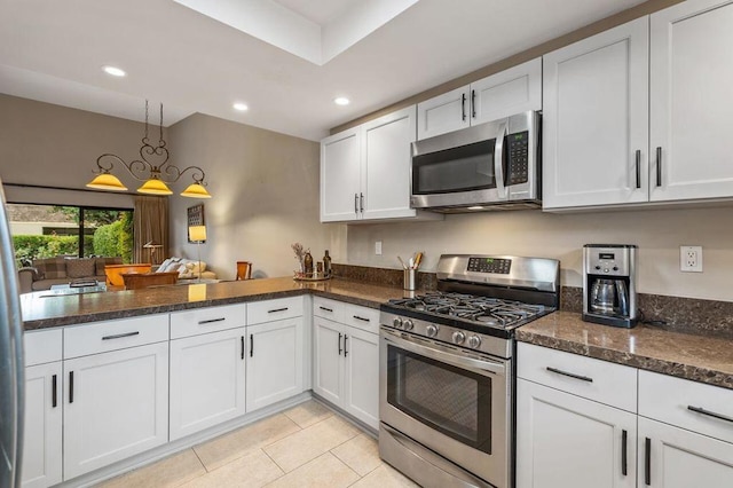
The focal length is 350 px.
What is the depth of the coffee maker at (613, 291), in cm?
163.7
